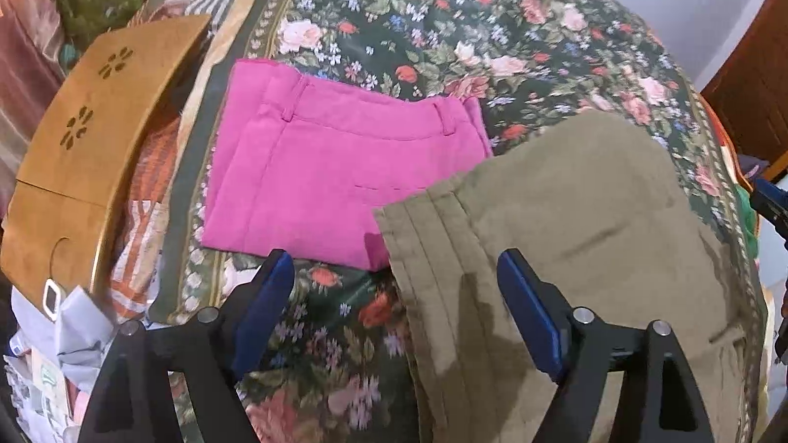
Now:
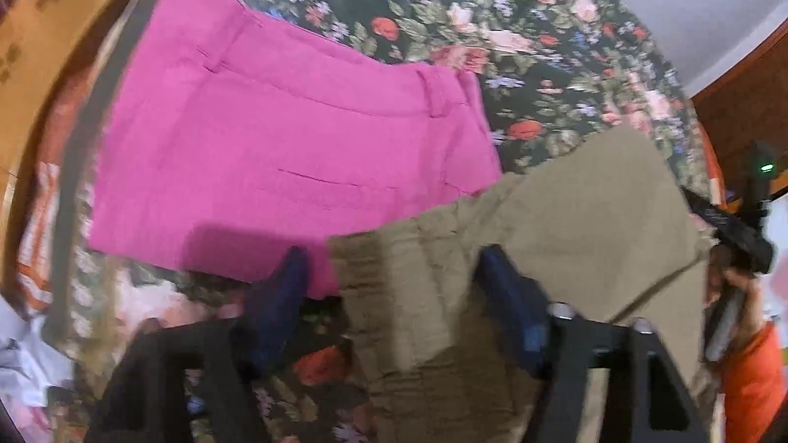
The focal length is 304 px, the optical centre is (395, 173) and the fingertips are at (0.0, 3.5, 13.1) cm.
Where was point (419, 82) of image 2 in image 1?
[434, 111]
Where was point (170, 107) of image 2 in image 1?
[258, 148]
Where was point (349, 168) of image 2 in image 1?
[390, 178]
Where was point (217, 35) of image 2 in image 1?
[286, 95]
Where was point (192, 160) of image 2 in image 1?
[279, 182]
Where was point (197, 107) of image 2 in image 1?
[279, 146]
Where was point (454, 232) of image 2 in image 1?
[453, 192]
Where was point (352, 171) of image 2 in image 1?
[393, 180]
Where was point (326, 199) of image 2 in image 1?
[376, 200]
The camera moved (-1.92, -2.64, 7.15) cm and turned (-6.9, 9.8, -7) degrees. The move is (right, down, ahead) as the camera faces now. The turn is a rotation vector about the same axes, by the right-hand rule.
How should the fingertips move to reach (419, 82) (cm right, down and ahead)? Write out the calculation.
In image 1: (434, 111)
Lens distortion: small
Corrected for the turn = (434, 111) rotated by (6.9, -9.8, 7) degrees = (392, 75)
Disparity in x = 392 - 419 = -27 px
Pixels from centre = 392 - 395 = -3 px
Depth = (focal length × move right - pixels from centre × move ahead) / disparity = (304 × (-1.92) - (-3) × 7.15) / (-27) = (-583.68 - (-21.45)) / (-27) = -562.23 / (-27) = 20.8 cm
Right of the camera ≈ 1.7 cm
Down from the camera ≈ -6.5 cm
Offset = (right, down, depth) - fingertips = (1.7, -6.5, 20.8) - (0.0, 3.5, 13.1) = (1.7, -10.0, 7.7) cm
Between the fingers? no
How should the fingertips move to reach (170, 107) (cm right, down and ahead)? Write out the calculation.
In image 1: (258, 148)
Lens distortion: too large to triangulate
Depth ≈ 12.8 cm
Right of the camera ≈ -12.2 cm
Down from the camera ≈ -3.6 cm
Offset = (right, down, depth) - fingertips = (-12.2, -3.6, 12.8) - (0.0, 3.5, 13.1) = (-12.2, -7.1, -0.3) cm
Between the fingers? no
